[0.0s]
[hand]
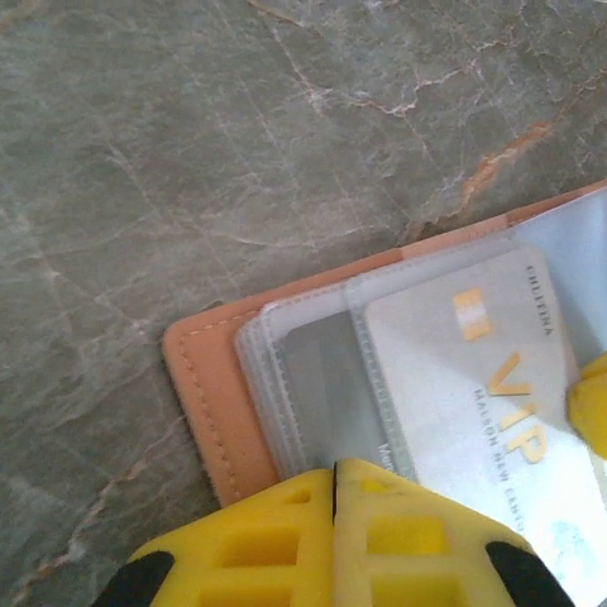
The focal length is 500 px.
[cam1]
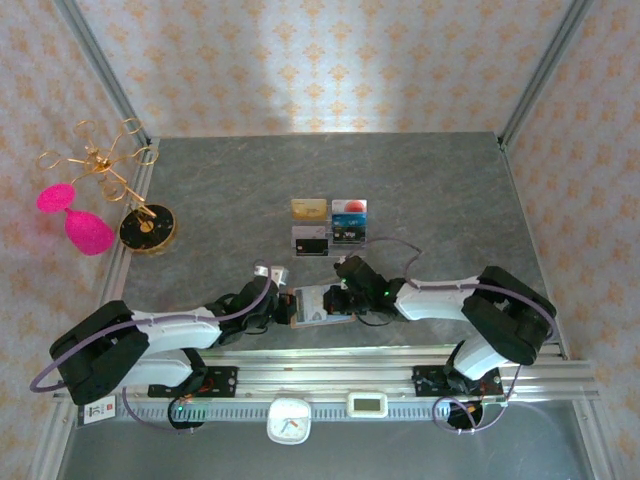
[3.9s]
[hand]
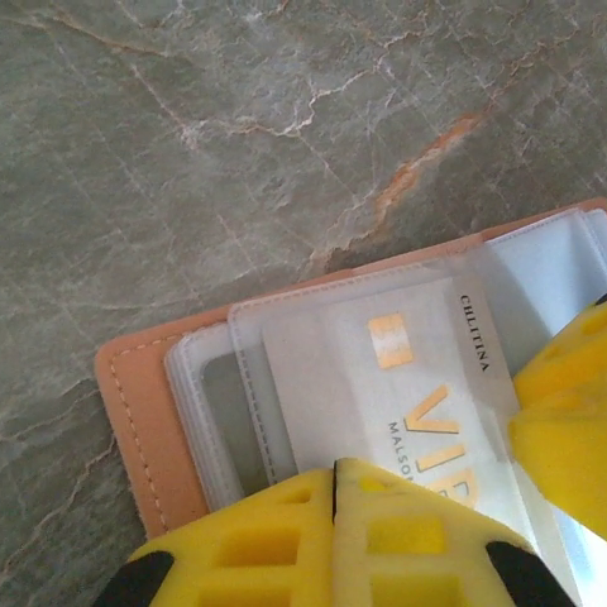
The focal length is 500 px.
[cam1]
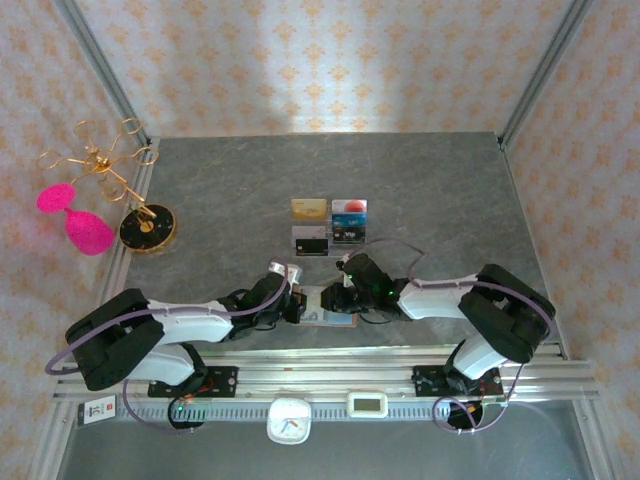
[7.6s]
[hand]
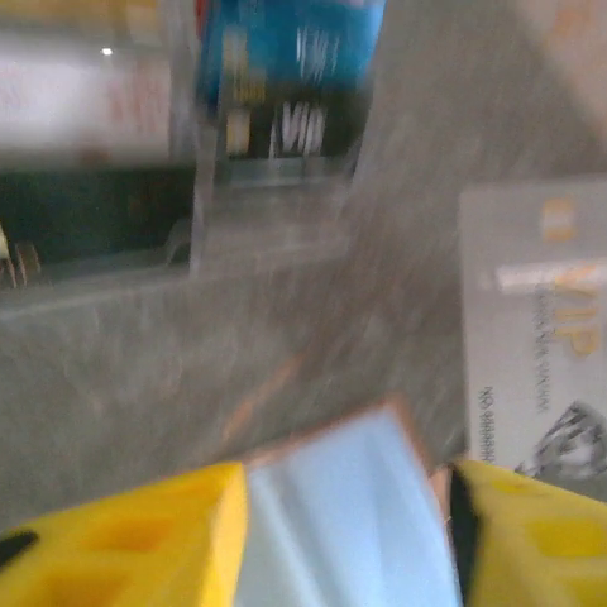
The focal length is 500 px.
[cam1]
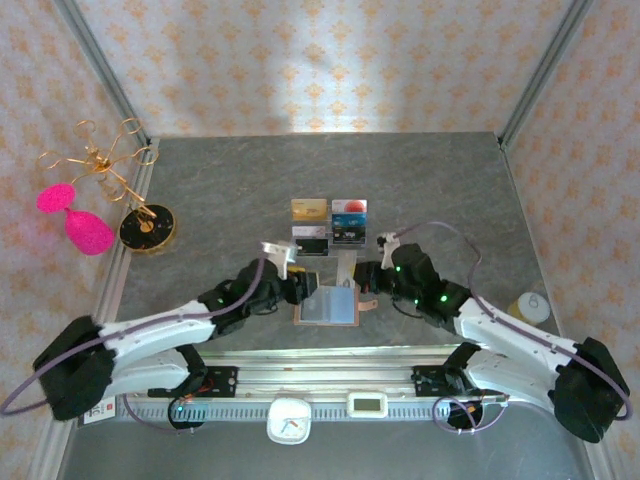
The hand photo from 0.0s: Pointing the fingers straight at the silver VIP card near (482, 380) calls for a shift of 3 cm right and 1 cm up.
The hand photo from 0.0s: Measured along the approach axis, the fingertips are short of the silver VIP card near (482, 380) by 3 cm.
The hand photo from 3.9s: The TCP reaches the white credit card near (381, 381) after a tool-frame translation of 1 cm right, 1 cm up and 2 cm forward.
